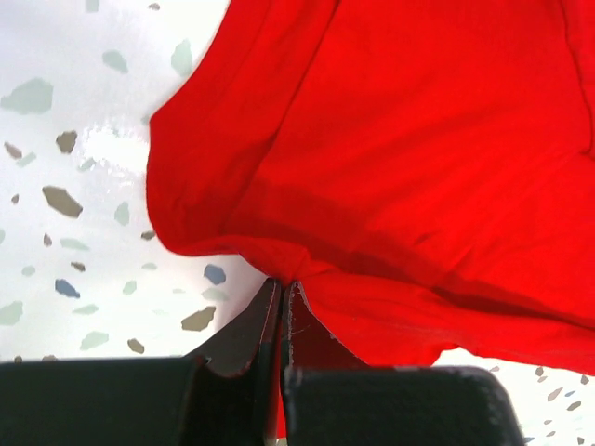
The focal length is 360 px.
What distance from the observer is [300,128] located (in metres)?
0.196

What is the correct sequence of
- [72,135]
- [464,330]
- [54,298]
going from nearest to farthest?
[72,135] → [54,298] → [464,330]

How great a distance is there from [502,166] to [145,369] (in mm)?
246

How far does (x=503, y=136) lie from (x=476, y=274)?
9.9 cm

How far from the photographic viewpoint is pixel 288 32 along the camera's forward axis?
17.3 cm

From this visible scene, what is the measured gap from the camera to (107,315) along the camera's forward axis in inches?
8.86

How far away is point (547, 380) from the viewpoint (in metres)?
0.340

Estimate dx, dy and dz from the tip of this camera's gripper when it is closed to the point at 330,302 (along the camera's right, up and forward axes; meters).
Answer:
(0.026, -0.026, 0.090)

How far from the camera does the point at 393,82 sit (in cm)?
19.6

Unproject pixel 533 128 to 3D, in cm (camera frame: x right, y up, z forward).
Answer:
(14.1, 6.0, 22.1)

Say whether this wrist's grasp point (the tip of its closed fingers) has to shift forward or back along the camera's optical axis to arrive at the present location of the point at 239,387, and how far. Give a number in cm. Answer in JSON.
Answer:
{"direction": "back", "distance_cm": 10.5}

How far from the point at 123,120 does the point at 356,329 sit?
19.5 centimetres

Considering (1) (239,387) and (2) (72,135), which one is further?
(2) (72,135)

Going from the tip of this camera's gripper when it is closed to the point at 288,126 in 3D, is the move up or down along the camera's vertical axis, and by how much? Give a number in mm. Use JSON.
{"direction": "up", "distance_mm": 78}

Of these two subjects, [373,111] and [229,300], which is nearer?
[373,111]

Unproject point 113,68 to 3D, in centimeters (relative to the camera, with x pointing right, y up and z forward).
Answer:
(-9.0, 7.5, 17.0)

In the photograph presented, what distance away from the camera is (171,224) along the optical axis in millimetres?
202

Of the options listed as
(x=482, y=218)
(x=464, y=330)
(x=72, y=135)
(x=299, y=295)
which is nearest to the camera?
(x=299, y=295)

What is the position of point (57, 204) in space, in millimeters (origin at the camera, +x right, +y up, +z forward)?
(-132, 11, 192)

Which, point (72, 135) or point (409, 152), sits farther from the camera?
point (409, 152)

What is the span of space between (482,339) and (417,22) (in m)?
0.227

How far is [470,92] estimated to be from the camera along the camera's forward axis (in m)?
0.207

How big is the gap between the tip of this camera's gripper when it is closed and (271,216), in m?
0.074

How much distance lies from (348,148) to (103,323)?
18.6cm

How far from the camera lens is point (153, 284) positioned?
0.728 feet

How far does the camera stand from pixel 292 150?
0.655 feet

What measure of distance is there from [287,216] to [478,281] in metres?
0.152
